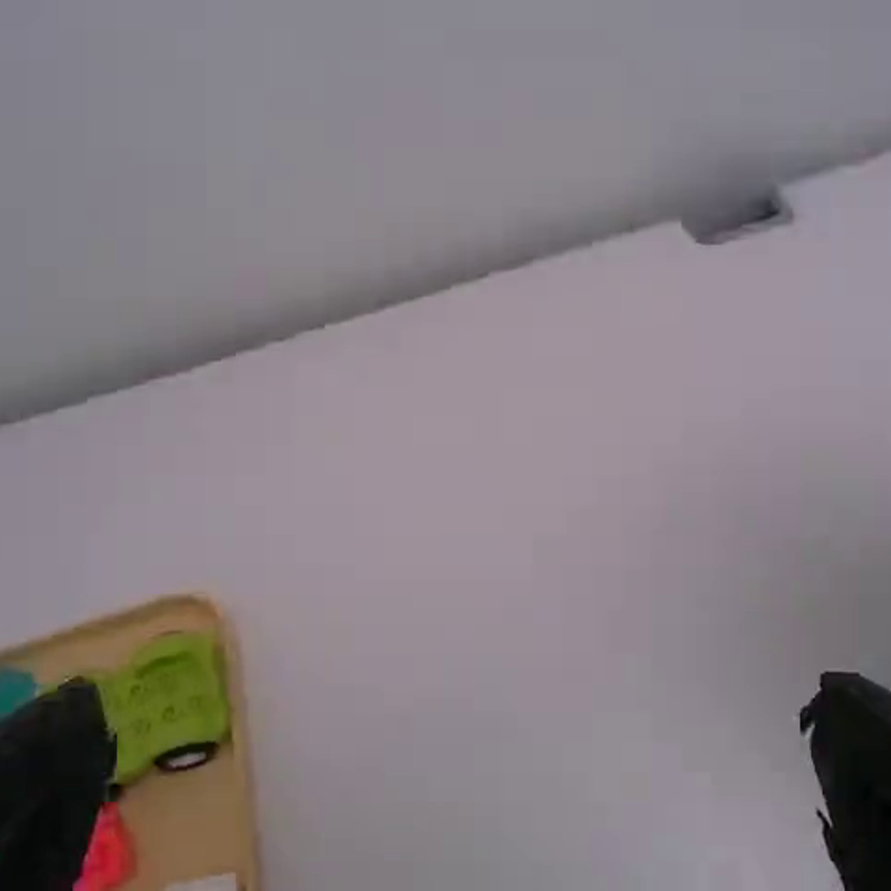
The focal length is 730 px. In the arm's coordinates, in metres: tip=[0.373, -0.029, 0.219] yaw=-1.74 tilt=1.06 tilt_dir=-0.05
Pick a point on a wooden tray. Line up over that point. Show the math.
Wooden tray: pixel (190, 821)
Going straight down, the gripper lands at: (587, 868)
Error right in the picture ≈ -0.181 m
Error up in the picture ≈ 0.021 m
Picture right, in the arm's axes = (cos(yaw), sin(yaw)) = (cos(-1.74), sin(-1.74)) = (-0.168, -0.986)
Picture up, in the arm's axes = (-sin(yaw), cos(yaw)) = (0.986, -0.168)
Move = error right × picture right + error up × picture up = -0.181 × (-0.168, -0.986) + 0.021 × (0.986, -0.168) = (0.051, 0.175) m
Target = tip + move = (0.373, -0.029) + (0.051, 0.175) = (0.424, 0.146) m
Length of the move = √(0.051² + 0.175²) = 0.182 m
Lined up before moving (within 0.02 m)? 0.182 ≥ 0.02, so no
